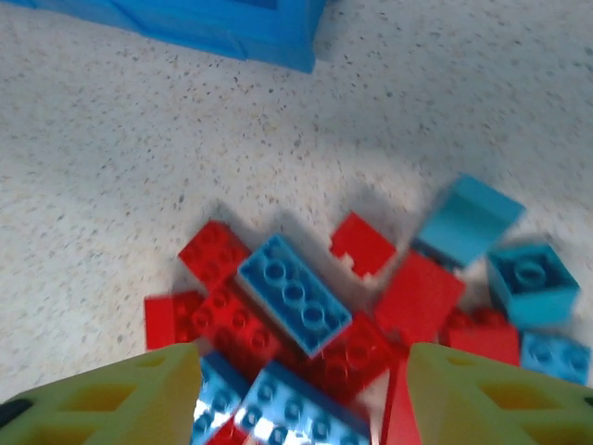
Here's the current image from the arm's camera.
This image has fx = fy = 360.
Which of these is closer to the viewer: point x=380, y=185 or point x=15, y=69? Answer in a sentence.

Point x=380, y=185 sits closer.

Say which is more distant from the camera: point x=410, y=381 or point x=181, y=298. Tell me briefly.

Point x=181, y=298.

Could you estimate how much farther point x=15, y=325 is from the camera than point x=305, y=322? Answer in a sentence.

Depth difference is 0.061 m.

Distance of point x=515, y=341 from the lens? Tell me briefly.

Close to 0.174 m.

